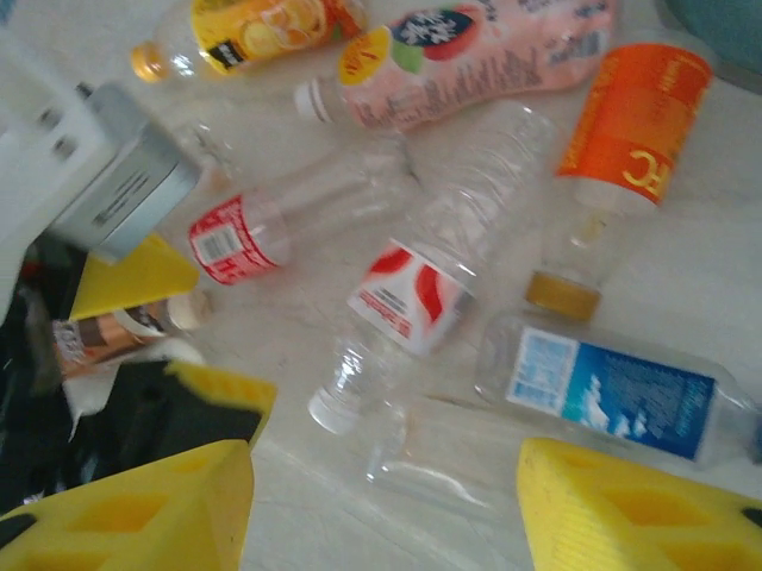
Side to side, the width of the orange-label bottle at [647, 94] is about 5.4 centimetres.
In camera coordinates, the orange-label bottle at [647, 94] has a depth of 24.0 centimetres.
